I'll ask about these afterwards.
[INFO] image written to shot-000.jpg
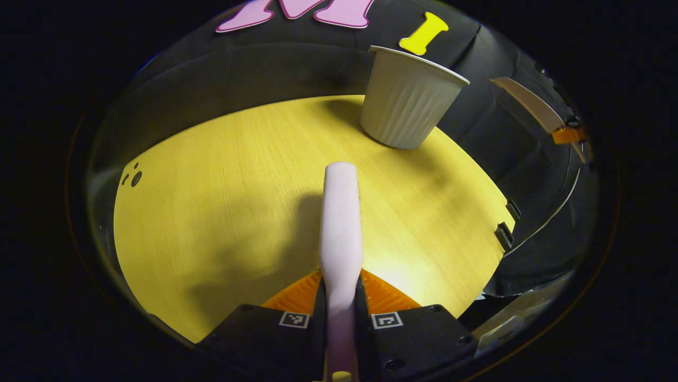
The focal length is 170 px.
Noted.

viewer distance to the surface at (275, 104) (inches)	12.2
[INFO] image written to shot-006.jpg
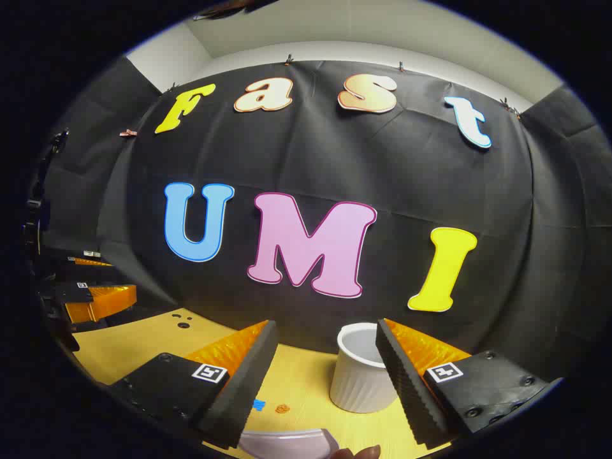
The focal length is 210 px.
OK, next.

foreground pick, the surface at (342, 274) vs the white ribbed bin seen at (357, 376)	white ribbed bin seen at (357, 376)
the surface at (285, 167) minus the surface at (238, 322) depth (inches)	-3.7
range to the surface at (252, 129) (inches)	21.6
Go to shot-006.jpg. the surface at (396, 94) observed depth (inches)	17.7
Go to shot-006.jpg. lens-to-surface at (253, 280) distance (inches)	22.8
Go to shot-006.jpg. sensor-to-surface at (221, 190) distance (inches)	21.3
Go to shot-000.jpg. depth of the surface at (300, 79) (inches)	11.2
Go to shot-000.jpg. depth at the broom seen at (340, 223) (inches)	4.6
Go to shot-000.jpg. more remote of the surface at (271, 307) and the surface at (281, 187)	surface at (281, 187)
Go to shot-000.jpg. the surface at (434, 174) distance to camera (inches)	11.1
